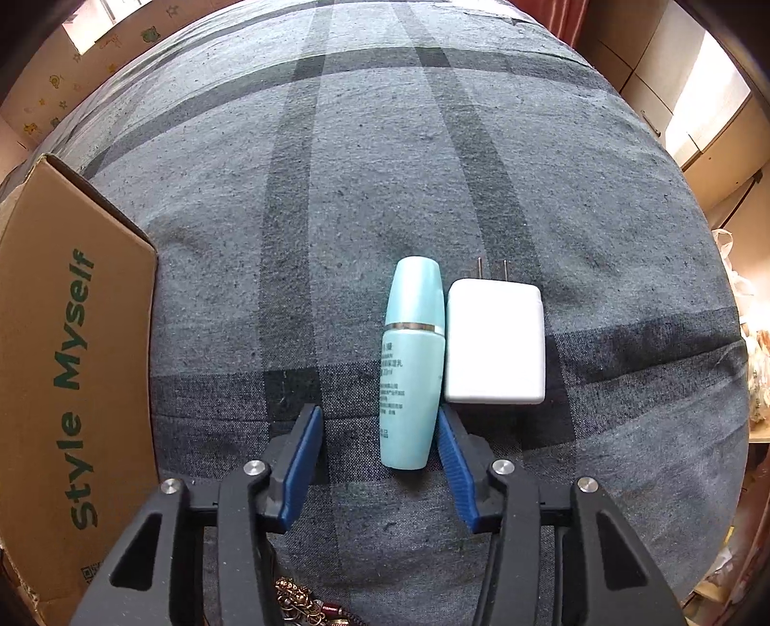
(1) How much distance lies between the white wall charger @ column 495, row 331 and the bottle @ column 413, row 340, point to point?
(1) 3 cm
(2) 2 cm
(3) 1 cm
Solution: (1)
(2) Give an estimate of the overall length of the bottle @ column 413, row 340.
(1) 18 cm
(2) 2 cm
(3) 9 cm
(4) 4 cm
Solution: (3)
